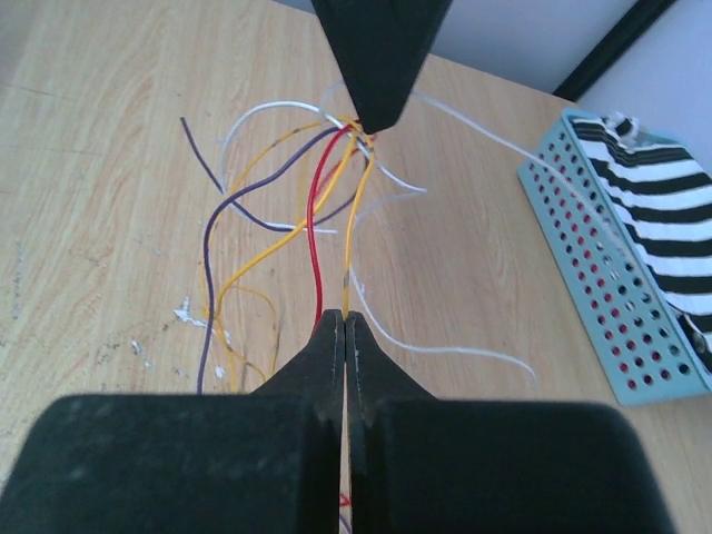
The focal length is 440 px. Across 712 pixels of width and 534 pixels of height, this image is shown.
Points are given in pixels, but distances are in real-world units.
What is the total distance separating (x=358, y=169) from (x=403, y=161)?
55 mm

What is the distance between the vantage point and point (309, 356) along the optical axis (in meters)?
0.100

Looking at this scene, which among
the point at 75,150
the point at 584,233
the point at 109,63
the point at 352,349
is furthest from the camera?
the point at 584,233

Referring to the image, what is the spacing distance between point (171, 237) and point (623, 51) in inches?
26.48

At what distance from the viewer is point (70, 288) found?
26.0 centimetres

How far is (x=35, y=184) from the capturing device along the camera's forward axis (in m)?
0.282

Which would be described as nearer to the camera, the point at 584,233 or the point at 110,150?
the point at 110,150

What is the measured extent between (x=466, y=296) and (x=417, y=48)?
269mm

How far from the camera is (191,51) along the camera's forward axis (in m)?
0.397

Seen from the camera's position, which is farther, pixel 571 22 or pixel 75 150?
pixel 571 22

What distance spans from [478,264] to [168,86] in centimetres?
31.2

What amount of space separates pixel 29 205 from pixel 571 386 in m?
0.428

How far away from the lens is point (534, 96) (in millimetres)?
613

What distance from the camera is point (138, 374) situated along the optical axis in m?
0.252

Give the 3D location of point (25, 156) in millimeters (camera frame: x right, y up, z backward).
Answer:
(-223, 76, -289)

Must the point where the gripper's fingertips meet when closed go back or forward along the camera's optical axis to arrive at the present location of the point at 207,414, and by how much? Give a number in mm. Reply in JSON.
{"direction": "back", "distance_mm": 116}

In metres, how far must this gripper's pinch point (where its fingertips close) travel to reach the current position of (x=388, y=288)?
0.204

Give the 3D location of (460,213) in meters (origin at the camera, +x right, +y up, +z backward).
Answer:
(0.100, 0.055, -0.429)

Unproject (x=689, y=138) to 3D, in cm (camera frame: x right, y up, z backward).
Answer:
(40.6, 16.1, -53.1)

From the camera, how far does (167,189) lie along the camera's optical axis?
31.7cm

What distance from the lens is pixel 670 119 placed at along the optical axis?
555 millimetres

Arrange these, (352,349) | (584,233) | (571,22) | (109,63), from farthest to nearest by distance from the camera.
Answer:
(571,22) > (584,233) > (109,63) > (352,349)

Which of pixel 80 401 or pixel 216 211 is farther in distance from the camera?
pixel 216 211

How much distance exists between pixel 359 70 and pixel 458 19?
55.0cm

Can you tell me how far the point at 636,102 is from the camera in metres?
0.599

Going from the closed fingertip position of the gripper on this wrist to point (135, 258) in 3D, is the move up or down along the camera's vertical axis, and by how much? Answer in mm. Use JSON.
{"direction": "up", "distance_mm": 25}

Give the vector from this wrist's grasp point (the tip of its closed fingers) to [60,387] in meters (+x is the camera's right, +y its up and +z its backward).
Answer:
(-0.155, -0.046, -0.085)
